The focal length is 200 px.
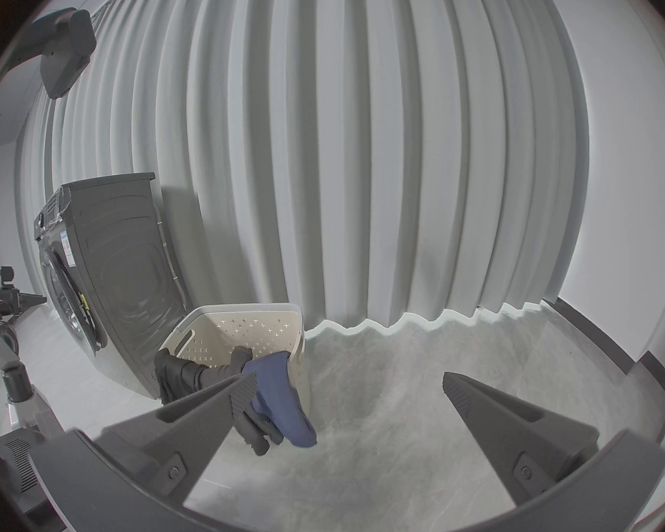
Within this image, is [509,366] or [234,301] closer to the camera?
[509,366]

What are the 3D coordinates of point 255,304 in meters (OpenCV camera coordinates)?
(-0.244, 0.121, 0.613)

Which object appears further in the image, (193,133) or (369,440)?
(193,133)

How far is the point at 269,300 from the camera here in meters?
0.93

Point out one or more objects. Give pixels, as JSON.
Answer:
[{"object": "machine", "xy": [106, 271]}]

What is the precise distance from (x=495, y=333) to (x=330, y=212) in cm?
103.8

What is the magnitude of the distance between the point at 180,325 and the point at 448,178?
1.09 meters

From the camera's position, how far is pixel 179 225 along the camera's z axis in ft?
2.71

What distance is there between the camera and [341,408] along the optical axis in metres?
0.60

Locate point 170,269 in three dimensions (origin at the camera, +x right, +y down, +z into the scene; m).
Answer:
(-0.726, 0.009, 0.764)

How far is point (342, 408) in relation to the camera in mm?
602

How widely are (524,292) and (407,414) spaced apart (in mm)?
997

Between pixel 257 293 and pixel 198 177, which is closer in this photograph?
pixel 198 177

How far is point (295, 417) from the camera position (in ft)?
1.12

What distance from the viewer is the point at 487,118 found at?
59.7 centimetres

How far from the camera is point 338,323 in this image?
1.00 metres

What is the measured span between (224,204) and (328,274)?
0.58 meters

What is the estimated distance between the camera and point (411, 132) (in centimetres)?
66.2
